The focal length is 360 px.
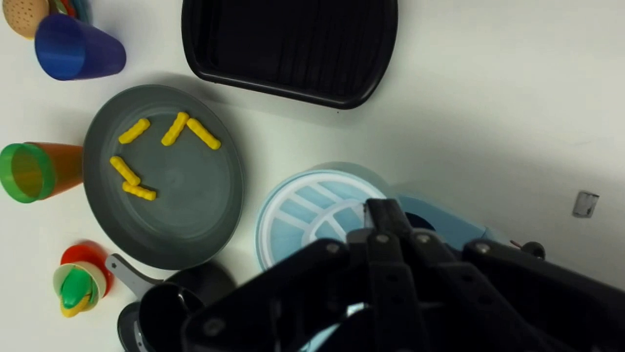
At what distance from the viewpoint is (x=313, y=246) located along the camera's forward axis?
122 millimetres

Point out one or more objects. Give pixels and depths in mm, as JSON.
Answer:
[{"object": "ribbed basket", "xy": [288, 220], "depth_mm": 287}]

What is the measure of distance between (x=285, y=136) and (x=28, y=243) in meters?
0.505

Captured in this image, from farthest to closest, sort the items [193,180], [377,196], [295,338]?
1. [193,180]
2. [377,196]
3. [295,338]

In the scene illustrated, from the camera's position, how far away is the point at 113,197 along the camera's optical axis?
1.738 feet

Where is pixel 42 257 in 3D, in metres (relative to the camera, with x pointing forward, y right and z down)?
(0.610, -0.462, 0.139)

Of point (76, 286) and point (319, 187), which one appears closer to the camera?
point (319, 187)

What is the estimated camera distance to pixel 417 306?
8.7cm

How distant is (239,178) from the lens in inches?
18.57

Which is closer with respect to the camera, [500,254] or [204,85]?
[500,254]

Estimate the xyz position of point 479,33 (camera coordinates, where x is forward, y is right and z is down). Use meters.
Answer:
(0.383, 0.177, -0.153)

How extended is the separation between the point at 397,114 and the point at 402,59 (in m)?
0.061

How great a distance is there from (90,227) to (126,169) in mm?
138

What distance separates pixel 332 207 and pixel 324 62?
210mm

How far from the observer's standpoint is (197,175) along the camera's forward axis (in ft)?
1.637

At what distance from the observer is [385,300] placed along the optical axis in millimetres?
89

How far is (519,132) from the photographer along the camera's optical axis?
15.36 inches

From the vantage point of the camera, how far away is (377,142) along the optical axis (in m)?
0.432
